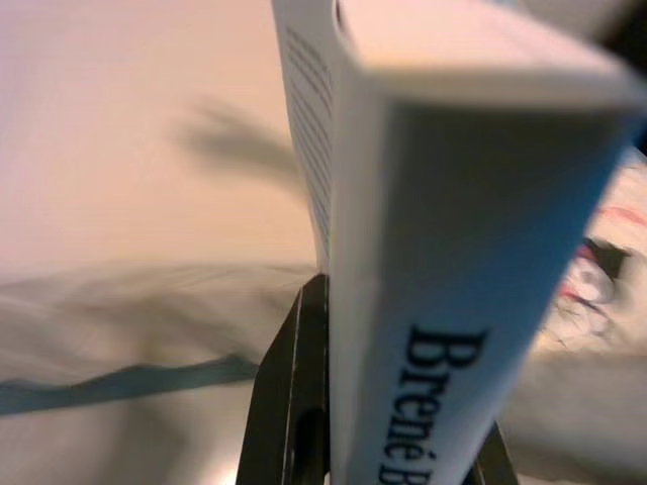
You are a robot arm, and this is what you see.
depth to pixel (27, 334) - 405 mm
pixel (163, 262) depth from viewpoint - 422 mm
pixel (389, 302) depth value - 47 mm
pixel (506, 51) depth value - 51 mm
